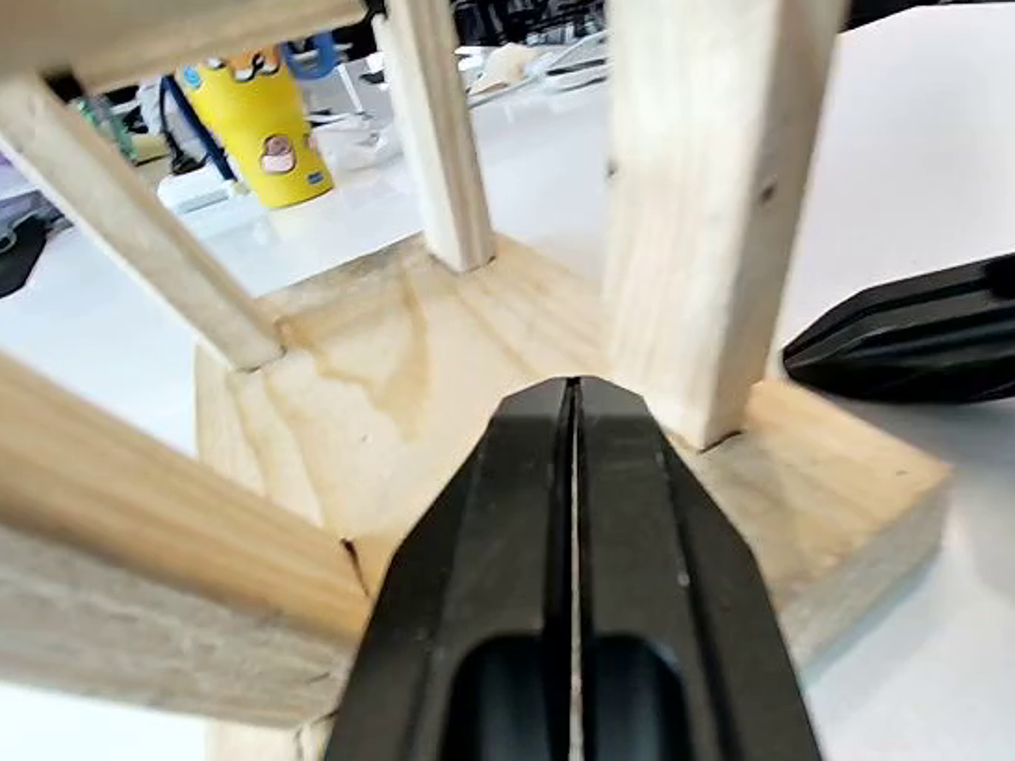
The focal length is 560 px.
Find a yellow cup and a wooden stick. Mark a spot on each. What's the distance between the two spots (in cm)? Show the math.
Yellow cup: pixel (244, 97), depth ~ 45.8 cm
Wooden stick: pixel (45, 138), depth ~ 15.4 cm
Difference in the image plane ~ 19.1 cm
Depth difference = 45.8 - 15.4 = 30.4 cm
Straight-line distance = sqrt(difference in the image plane**2 + depth difference**2) = sqrt(19.1**2 + 30.4**2) = 35.9 cm
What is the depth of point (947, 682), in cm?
10.0
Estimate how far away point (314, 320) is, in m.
0.229
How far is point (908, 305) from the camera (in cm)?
14.2
